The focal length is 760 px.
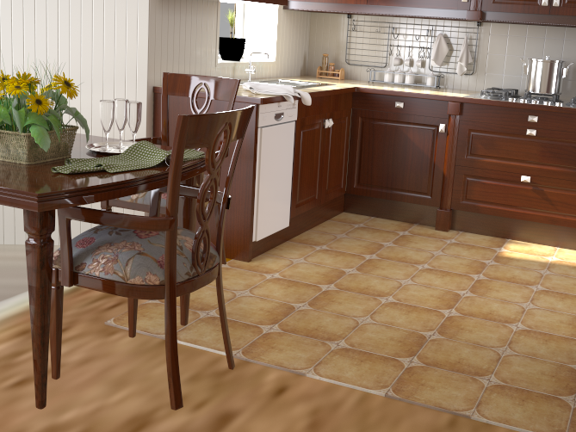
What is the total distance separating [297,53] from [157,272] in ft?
11.7

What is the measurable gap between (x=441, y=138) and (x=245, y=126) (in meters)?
2.68

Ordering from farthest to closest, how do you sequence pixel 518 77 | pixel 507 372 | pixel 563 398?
pixel 518 77 > pixel 507 372 > pixel 563 398

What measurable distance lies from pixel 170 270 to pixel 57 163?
0.45 m

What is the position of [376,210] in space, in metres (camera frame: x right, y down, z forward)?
(0.56, -0.04, 4.78)

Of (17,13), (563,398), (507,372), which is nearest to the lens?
(563,398)

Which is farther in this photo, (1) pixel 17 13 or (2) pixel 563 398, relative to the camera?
(1) pixel 17 13

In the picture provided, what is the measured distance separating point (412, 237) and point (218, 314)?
5.40 ft

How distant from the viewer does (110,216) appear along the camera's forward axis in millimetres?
1849

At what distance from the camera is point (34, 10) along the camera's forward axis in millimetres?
3621

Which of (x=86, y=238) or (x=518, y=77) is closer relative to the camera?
(x=86, y=238)

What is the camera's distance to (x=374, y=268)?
3.78 m

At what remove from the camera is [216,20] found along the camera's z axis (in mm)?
4229

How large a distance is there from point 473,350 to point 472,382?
28 centimetres

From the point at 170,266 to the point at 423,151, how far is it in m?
2.93

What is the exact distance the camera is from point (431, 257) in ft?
13.1

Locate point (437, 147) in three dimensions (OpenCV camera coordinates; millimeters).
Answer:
(897, -410, 4506)

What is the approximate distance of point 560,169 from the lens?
4.22 m

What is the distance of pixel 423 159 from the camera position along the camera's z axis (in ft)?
15.0

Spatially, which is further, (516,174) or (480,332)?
(516,174)

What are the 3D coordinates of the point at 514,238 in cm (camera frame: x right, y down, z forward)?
(133, 13, 443)

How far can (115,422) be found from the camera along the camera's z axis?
89.2 inches

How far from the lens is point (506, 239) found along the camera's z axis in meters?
4.44
